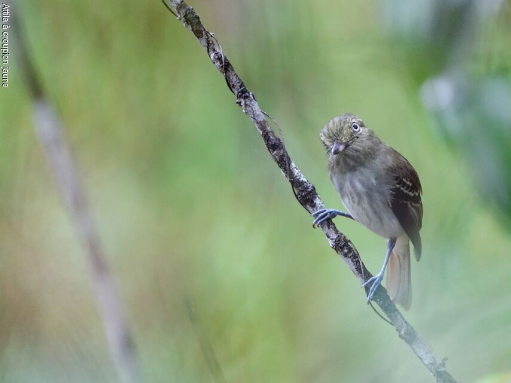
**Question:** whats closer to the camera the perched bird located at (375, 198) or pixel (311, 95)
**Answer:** the perched bird located at (375, 198)

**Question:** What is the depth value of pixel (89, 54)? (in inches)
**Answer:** 37.4in

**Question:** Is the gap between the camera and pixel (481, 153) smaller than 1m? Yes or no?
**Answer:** yes

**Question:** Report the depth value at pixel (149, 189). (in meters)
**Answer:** 1.004m

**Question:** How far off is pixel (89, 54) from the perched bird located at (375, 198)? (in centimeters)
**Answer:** 33.7cm

